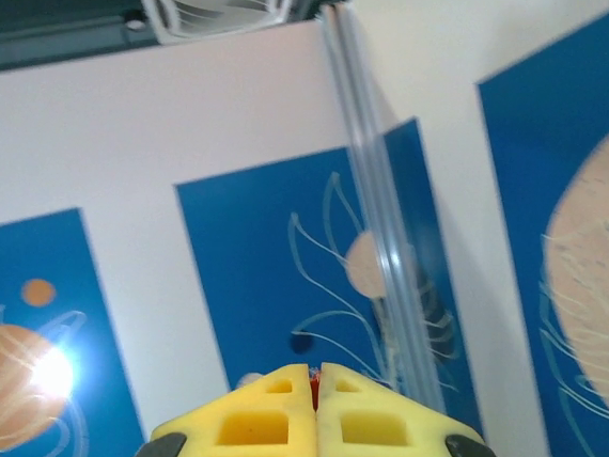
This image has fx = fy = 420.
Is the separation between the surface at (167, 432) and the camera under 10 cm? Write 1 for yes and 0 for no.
1
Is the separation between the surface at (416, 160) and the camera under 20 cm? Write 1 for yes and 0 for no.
0
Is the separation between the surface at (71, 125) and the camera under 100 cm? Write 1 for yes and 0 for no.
1
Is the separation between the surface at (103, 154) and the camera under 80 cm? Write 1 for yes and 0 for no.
1
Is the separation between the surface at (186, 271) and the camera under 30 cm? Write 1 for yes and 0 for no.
0
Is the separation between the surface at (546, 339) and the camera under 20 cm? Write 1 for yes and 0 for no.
0
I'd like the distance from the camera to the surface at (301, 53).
60.8 cm
